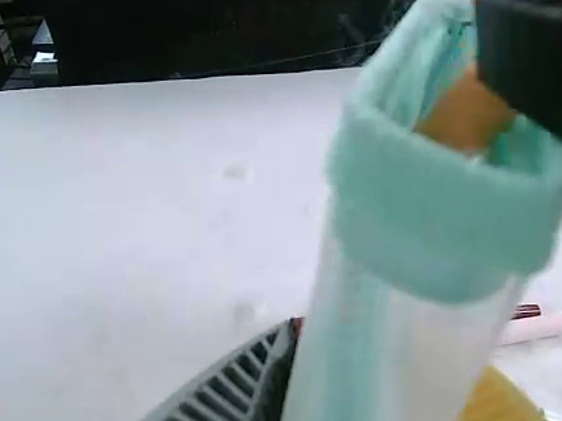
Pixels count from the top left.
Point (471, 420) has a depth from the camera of 12.4 centimeters.
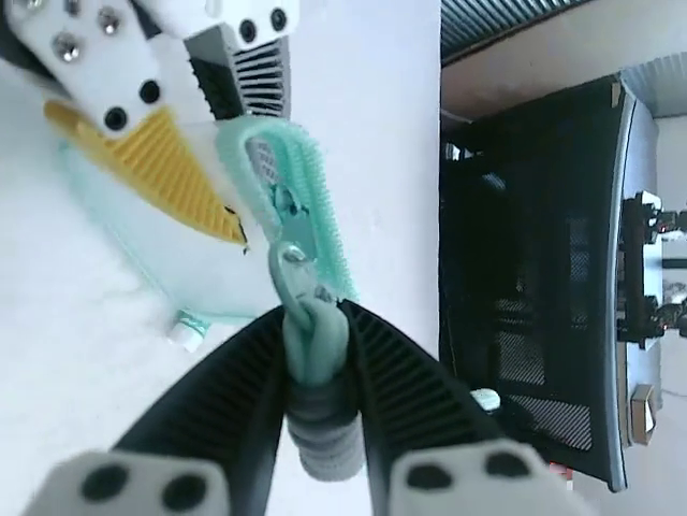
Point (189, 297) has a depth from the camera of 30.9 centimeters.
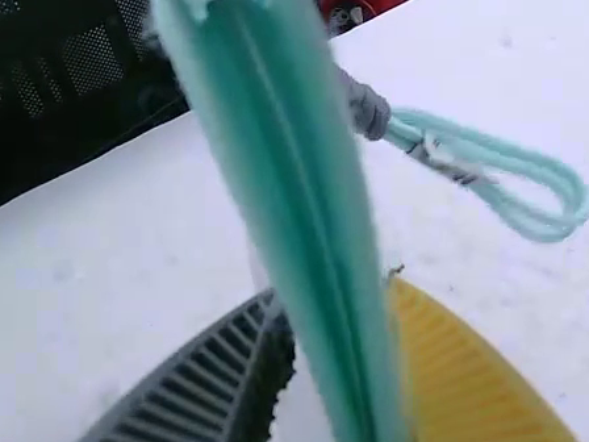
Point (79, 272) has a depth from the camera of 39.8 centimeters.
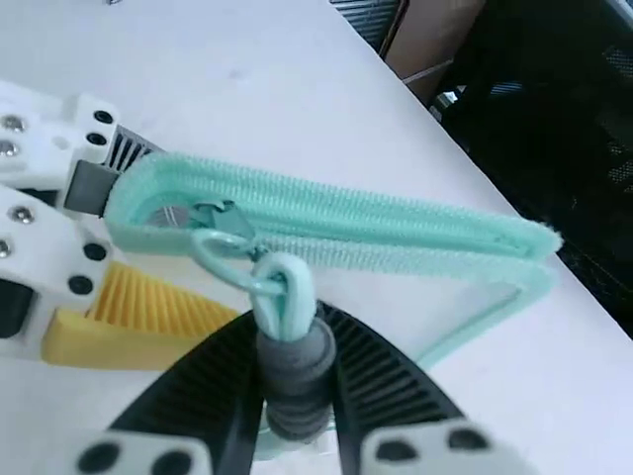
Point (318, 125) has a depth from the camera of 44.1 centimeters.
